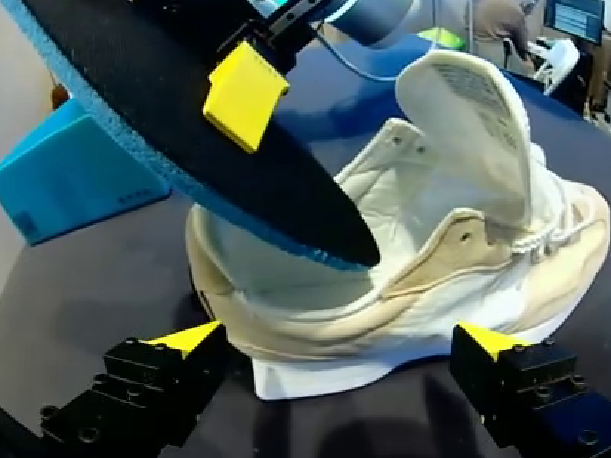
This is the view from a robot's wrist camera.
Measured from the camera, the shoe near column 435, row 247 sits behind the insole near column 154, row 83 by 3.2 cm.
The z-distance from the camera to pixel column 585, row 226 is 13.6 cm.
The shoe near column 435, row 247 and the insole near column 154, row 83 sit about 10.5 cm from each other.
The image puts pixel column 317, row 454 at a depth of 14.7 cm.
The camera is separated from pixel column 428, row 398 by 15.7 cm.
In this photo, of pixel column 426, row 166 and pixel column 537, row 238, the one closer to the camera is pixel column 537, row 238.
Pixel column 564, row 342 has a depth from the camera of 14.9 cm.
